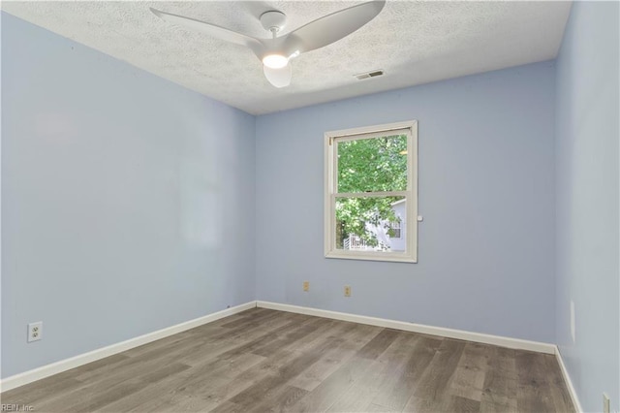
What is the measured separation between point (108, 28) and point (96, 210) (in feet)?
4.56

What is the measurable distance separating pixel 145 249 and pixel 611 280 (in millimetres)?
3302

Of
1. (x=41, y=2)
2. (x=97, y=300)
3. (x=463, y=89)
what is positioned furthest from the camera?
(x=463, y=89)

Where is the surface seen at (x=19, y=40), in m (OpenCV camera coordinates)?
(-1.99, -1.14, 2.41)

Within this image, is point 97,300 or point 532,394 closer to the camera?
point 532,394

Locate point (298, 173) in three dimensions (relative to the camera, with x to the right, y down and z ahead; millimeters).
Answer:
(-140, -419, 4402)

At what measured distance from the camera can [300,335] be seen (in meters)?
3.46

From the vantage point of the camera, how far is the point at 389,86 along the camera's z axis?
3701 mm

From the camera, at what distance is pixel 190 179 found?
3.76 m

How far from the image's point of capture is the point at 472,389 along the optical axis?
7.73 ft

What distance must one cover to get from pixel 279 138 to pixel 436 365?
10.2 ft

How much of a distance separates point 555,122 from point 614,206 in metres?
2.02

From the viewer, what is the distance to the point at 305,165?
14.3 feet

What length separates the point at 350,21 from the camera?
1.91 meters

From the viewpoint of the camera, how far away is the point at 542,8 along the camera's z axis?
2299 mm

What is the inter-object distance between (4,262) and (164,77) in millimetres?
2060

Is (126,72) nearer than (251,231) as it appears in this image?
Yes

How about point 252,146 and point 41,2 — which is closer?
point 41,2

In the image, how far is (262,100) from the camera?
4129 millimetres

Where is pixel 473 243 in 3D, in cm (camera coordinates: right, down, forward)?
(155, 35, 333)

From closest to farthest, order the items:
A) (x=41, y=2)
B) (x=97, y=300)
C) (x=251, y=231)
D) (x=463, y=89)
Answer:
(x=41, y=2)
(x=97, y=300)
(x=463, y=89)
(x=251, y=231)

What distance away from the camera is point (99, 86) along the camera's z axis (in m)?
2.91

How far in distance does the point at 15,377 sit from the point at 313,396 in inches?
78.4
